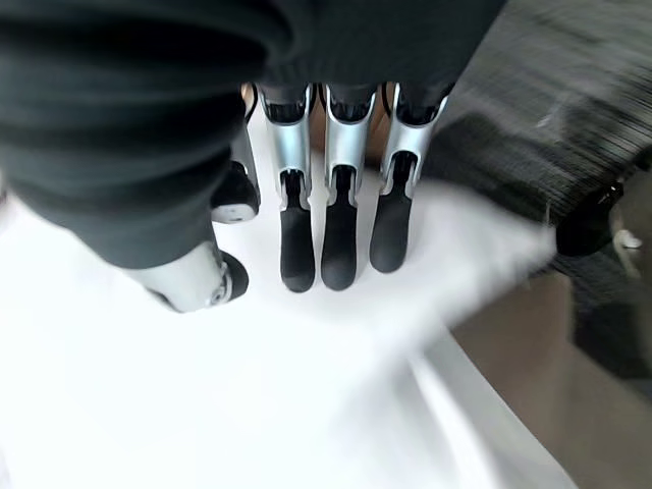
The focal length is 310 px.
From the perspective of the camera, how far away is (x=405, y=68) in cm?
6.6

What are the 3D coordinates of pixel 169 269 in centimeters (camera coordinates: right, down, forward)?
(-3.7, 0.3, 7.7)

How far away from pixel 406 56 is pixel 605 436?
19.0cm

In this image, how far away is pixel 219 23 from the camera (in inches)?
1.75

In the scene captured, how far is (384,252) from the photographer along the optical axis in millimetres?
129

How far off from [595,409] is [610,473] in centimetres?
2.8

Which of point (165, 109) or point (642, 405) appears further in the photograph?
point (642, 405)

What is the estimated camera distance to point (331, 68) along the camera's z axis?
6.3cm

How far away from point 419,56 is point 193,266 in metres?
0.07

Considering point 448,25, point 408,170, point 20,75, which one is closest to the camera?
point 20,75

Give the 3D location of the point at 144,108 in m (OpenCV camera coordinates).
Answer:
(-0.027, -0.023, 0.048)

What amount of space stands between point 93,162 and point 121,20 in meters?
0.02

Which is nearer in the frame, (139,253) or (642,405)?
(139,253)

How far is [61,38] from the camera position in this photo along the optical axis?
38 mm

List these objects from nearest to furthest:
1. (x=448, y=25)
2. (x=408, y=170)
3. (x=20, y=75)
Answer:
(x=20, y=75) → (x=448, y=25) → (x=408, y=170)

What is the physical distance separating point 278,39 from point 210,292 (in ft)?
0.22

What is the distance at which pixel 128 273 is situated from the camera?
77 mm

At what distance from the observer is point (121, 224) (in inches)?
2.46

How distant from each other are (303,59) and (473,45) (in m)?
0.04

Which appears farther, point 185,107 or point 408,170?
point 408,170

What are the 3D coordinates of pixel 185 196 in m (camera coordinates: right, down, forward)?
(-0.027, -0.012, 0.063)

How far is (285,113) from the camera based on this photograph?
111mm

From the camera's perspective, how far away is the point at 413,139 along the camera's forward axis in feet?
0.37
